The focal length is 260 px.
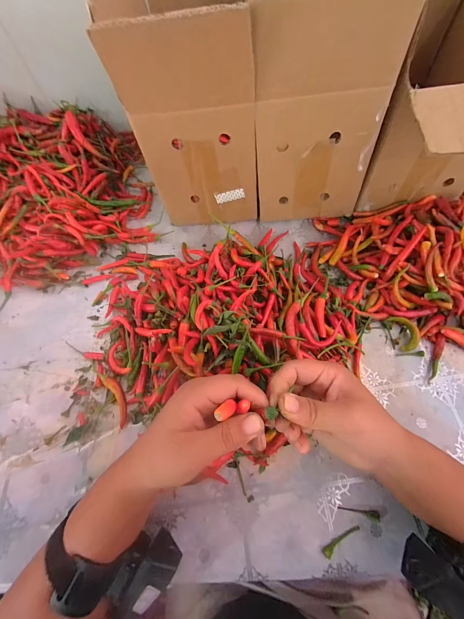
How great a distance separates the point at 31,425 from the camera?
12.16 inches

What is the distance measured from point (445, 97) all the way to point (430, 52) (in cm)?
29.1

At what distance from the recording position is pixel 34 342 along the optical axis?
35.9 centimetres

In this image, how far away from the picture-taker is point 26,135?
0.462 meters

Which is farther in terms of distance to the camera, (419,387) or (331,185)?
(331,185)

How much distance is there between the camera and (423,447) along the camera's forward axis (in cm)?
20.4

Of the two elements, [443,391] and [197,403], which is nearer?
[197,403]

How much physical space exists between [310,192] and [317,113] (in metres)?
0.101

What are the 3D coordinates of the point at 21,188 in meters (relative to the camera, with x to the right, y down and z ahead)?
(-0.335, -0.193, 0.407)

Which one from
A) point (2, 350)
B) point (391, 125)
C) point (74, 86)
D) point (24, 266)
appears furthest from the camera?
point (74, 86)

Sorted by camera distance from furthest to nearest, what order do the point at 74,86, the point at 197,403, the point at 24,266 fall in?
the point at 74,86 > the point at 24,266 > the point at 197,403

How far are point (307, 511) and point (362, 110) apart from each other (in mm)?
422

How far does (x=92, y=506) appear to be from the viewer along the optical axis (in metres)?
0.204

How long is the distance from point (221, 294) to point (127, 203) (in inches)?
10.51

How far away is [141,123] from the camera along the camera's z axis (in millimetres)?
297

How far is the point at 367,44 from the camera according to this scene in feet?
0.733

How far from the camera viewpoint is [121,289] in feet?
1.262

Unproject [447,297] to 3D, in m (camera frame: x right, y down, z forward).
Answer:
(0.264, -0.016, 0.313)

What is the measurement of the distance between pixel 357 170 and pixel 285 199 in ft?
0.329

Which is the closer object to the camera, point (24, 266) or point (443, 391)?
point (443, 391)

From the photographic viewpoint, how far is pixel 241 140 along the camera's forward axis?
31.4 cm

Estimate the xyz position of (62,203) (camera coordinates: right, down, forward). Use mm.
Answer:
(-257, -161, 388)

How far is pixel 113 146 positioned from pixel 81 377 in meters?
0.436
